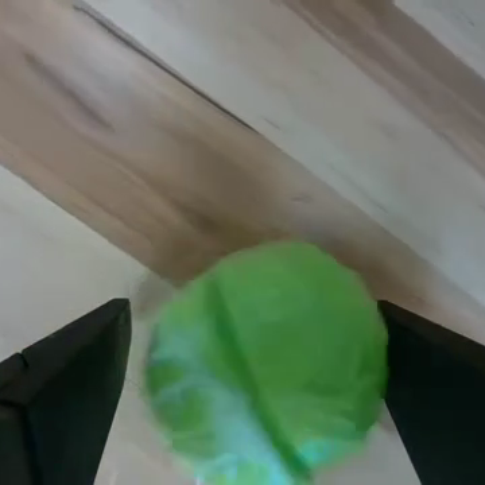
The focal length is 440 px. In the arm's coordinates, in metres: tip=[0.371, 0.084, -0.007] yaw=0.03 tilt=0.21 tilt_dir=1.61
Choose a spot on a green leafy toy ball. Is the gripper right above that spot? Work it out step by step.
Green leafy toy ball: at (267, 357)
Going straight down, the gripper lands at: (259, 322)
Error right in the picture ≈ -0.001 m
Error up in the picture ≈ 0.000 m
Picture right, in the arm's axes = (cos(yaw), sin(yaw)) = (cos(0.03), sin(0.03)) = (1.000, 0.030)
Picture up, in the arm's axes = (-sin(yaw), cos(yaw)) = (-0.030, 1.000)
Move = error right × picture right + error up × picture up = -0.001 × (1.000, 0.030) + 0.000 × (-0.030, 1.000) = (-0.001, 0.000) m
Target = tip + move = (0.371, 0.084) + (-0.001, 0.000) = (0.370, 0.084) m
Length of the move = √((-0.001)² + 0.000²) = 0.001 m
Lined up (within 0.02 m)? 0.001 < 0.02, so yes
